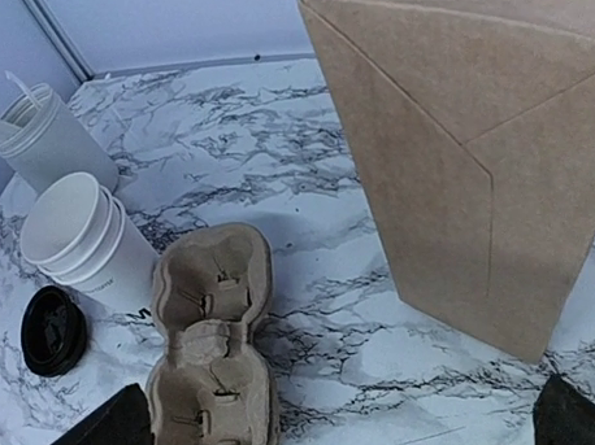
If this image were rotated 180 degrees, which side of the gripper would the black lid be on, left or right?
Right.
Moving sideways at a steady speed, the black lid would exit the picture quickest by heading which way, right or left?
Left.
